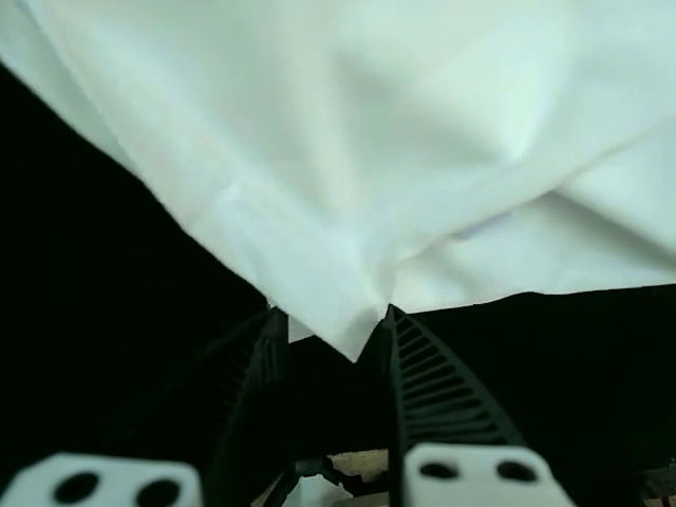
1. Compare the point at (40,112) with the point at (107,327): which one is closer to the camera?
the point at (40,112)
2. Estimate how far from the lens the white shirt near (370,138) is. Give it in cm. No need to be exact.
approx. 15 cm
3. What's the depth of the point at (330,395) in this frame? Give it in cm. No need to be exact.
approx. 18 cm
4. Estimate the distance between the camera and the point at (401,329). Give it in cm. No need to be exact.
approx. 14 cm
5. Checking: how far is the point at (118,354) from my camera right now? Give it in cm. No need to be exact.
approx. 17 cm
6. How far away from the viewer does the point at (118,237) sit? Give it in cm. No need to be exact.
approx. 14 cm
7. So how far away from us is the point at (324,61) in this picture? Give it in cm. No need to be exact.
approx. 14 cm
